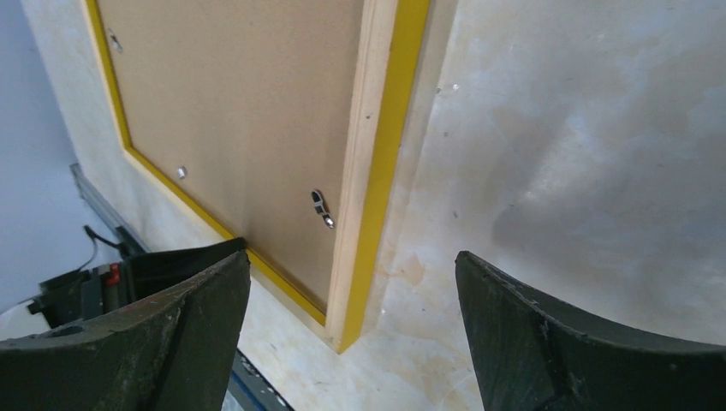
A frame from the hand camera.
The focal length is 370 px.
What's the difference between how far pixel column 329, row 271 is and how far pixel column 436, row 234 is from the camera?
(A) 0.21 metres (B) 0.11 metres (C) 0.03 metres (D) 0.06 metres

D

Find the depth of pixel column 407, row 280.
(A) 0.07 metres (B) 0.04 metres (C) 0.12 metres (D) 0.20 metres

D

Is the distance from the camera to pixel column 4, row 277 greater than the distance to pixel column 318, row 289?
(A) Yes (B) No

A

How far back from the lens is pixel column 152, row 249?
(A) 0.25 metres (B) 0.54 metres

B

